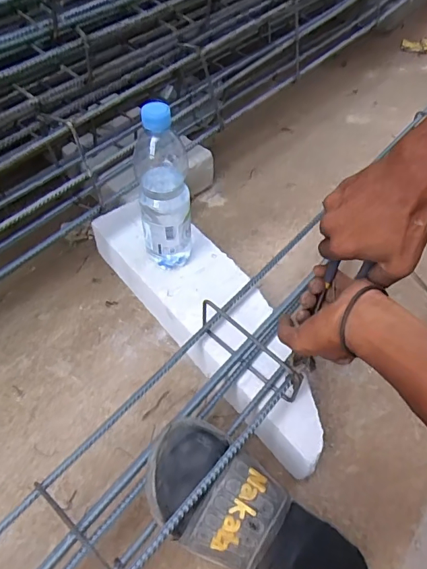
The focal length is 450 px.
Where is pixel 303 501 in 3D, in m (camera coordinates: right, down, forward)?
(0.104, 0.253, 0.536)

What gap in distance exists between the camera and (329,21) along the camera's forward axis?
1.012m

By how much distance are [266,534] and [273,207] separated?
1.923ft

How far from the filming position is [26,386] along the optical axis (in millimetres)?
628

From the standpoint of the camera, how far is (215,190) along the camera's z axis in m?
0.893

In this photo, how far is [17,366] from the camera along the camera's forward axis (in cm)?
65.0

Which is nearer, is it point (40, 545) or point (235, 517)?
point (235, 517)

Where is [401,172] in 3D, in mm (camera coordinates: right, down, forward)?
(143, -85, 345)

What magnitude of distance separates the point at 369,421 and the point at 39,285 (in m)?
0.543

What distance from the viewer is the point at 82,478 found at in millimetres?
552

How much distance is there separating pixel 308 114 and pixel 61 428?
856 millimetres

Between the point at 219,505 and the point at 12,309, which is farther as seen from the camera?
the point at 12,309

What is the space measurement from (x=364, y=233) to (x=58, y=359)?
0.475 m

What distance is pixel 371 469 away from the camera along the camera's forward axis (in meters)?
0.565

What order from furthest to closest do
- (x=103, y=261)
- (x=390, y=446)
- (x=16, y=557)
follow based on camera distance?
1. (x=103, y=261)
2. (x=390, y=446)
3. (x=16, y=557)

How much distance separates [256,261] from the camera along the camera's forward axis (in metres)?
0.779

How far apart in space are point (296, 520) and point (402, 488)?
19.4 centimetres

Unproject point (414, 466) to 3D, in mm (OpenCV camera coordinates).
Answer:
(247, 223, 565)

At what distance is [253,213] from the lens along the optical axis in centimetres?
85.4

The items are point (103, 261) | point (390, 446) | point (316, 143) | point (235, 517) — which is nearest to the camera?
point (235, 517)

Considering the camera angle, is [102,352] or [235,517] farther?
[102,352]

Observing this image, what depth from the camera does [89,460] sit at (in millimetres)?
564

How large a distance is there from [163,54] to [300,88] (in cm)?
51.9
